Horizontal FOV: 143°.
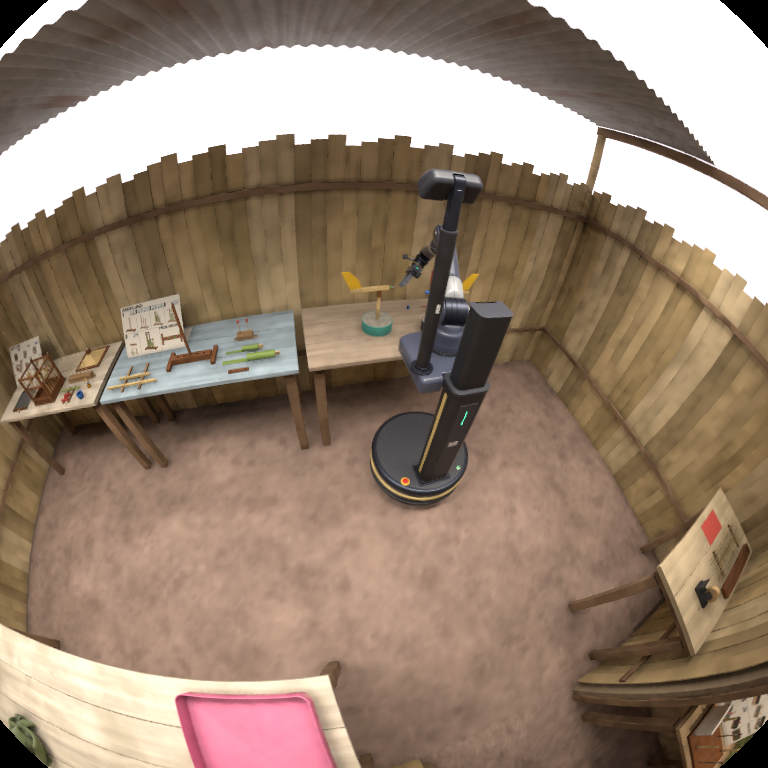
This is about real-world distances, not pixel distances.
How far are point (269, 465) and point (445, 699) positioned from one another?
5.789ft

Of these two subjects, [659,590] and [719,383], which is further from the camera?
[659,590]

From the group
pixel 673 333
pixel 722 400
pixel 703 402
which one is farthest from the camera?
pixel 673 333

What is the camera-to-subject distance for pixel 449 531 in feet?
5.442

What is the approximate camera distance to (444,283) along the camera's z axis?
0.898 m

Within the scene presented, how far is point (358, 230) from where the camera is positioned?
5.156 ft

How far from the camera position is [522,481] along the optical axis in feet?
6.292

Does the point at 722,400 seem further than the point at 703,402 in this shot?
No

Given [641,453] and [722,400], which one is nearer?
[722,400]

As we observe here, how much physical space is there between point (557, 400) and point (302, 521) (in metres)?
2.333

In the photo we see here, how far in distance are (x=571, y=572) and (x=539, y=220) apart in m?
2.377

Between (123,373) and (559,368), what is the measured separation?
328.4 cm

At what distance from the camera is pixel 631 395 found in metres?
1.742

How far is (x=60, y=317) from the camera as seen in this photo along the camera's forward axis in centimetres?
119.5

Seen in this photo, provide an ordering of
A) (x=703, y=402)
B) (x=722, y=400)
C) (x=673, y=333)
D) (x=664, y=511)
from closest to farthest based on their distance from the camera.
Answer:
(x=722, y=400) → (x=703, y=402) → (x=673, y=333) → (x=664, y=511)

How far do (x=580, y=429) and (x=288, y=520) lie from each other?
239.5cm

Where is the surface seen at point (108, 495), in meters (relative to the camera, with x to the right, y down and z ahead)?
(-1.977, 0.800, 1.473)

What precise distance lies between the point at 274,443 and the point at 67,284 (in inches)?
71.29

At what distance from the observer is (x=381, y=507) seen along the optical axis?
1747 millimetres

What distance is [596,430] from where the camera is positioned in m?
2.111

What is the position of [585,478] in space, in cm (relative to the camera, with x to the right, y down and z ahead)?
(154.8, 72.6, 193.5)

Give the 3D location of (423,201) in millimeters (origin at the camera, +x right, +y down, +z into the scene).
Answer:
(225, -1039, 1531)

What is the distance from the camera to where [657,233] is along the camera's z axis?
1.264 metres
